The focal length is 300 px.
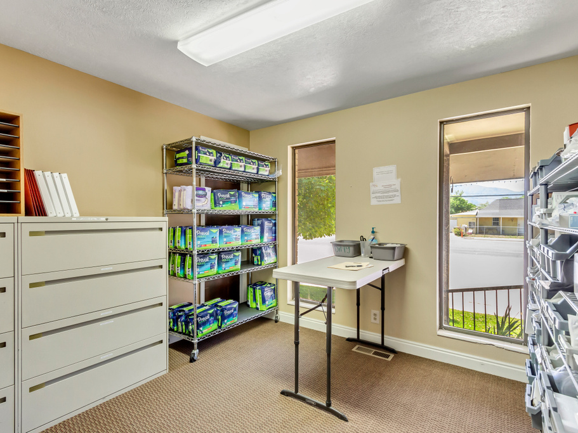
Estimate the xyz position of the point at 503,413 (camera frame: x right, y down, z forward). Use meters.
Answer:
(1.36, 1.26, 1.98)

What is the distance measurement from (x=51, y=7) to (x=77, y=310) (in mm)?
1764

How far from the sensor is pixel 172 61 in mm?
2201

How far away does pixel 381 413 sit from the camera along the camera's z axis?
1.98m

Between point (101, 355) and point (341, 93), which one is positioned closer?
point (101, 355)

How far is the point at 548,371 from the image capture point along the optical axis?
4.98 feet

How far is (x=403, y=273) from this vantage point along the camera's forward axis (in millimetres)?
2891

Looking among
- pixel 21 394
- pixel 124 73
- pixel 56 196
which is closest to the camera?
pixel 21 394

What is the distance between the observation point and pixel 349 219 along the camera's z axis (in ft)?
10.5

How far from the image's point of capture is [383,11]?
1.69 m

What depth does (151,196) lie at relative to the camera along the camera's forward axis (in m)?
2.87

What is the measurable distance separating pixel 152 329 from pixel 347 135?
2.55 metres

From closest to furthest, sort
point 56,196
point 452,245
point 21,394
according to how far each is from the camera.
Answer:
1. point 21,394
2. point 56,196
3. point 452,245

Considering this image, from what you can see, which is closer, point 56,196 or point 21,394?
point 21,394

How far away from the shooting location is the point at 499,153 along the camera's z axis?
2.61 metres

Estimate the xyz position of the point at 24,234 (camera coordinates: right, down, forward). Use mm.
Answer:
(-1513, 105, 1692)

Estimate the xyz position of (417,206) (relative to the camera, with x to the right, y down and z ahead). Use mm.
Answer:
(1167, -87, 2817)

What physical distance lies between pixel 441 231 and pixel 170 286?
2655 mm

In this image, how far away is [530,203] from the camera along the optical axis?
7.47ft

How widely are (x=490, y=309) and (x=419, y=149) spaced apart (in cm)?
153

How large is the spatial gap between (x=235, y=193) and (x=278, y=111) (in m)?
0.99

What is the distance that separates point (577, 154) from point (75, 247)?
8.20 feet
